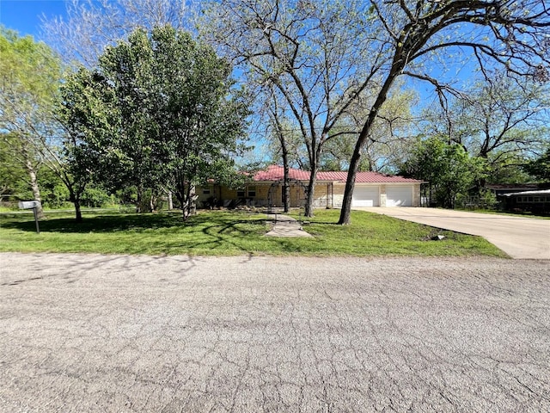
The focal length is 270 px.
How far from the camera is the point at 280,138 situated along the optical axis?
52.5ft

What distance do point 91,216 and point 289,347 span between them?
756 inches

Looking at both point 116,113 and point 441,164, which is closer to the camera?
point 116,113

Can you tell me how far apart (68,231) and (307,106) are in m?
11.5

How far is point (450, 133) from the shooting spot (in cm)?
1074

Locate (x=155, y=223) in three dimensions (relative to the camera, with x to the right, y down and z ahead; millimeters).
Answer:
(-5604, 789, 12594)

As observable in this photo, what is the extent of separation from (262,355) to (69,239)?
8568 millimetres

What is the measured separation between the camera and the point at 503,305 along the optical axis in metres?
3.45

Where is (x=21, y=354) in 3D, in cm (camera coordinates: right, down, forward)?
(-224, 130, 237)

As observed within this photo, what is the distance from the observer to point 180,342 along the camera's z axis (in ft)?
8.42

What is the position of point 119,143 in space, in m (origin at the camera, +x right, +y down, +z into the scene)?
(-5.70, -2.32, 9.83)

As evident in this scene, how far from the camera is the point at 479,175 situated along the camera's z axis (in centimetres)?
2567

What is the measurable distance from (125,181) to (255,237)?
6.41 metres

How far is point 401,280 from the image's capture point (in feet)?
14.7

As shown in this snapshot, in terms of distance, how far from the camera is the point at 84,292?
3.89 meters

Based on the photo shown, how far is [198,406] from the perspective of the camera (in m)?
1.80

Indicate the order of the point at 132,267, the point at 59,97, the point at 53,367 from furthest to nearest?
the point at 59,97 > the point at 132,267 > the point at 53,367

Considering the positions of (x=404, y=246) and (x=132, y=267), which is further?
(x=404, y=246)

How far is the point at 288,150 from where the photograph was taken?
19609mm

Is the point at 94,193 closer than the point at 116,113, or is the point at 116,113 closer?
the point at 116,113

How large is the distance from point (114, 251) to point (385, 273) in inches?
246

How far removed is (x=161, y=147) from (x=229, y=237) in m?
4.85

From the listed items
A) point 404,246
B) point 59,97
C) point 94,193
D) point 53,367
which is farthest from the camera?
point 94,193
